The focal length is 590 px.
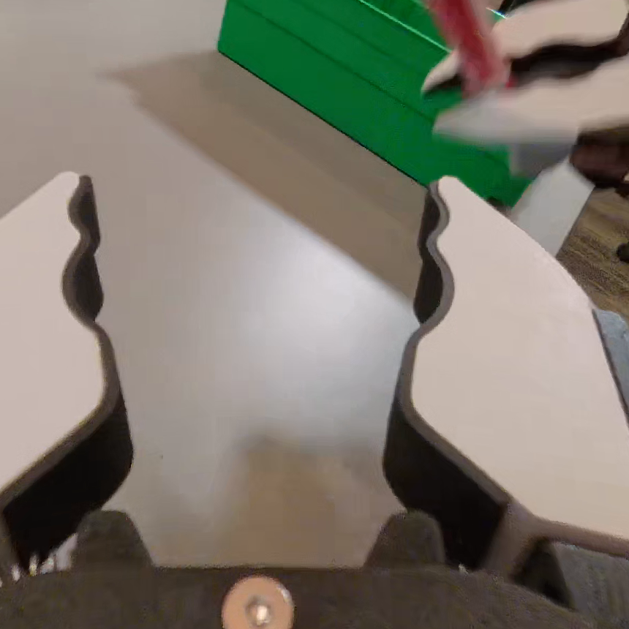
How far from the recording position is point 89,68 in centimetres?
38.8

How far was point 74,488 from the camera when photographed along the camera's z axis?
0.071 m

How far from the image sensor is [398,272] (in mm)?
371

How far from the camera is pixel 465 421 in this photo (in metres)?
0.076

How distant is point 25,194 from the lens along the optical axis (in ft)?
0.939

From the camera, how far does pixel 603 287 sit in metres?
2.029

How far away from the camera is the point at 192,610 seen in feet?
0.180

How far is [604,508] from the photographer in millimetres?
69

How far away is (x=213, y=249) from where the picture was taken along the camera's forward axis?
0.317 meters
